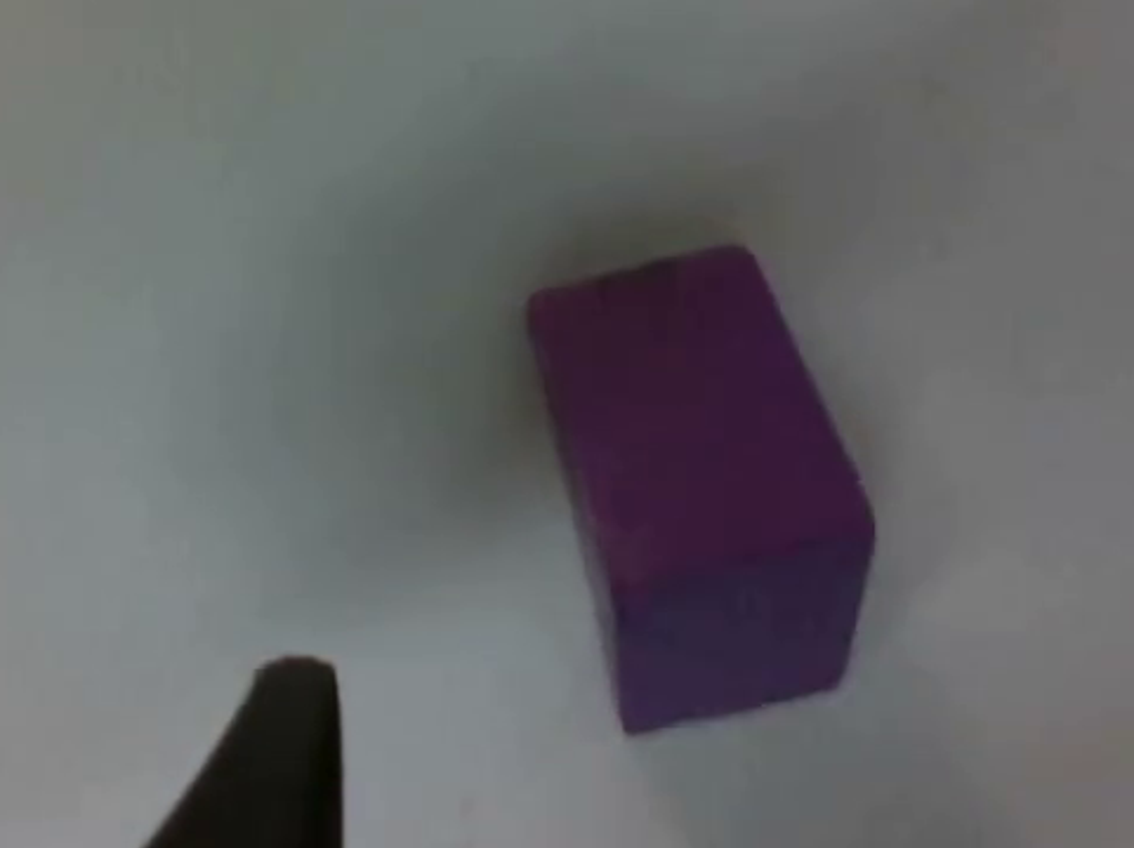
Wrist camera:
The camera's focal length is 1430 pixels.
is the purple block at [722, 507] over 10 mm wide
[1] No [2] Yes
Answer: [2]
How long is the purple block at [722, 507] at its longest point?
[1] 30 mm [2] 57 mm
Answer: [2]
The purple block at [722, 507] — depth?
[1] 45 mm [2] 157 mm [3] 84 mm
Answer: [2]
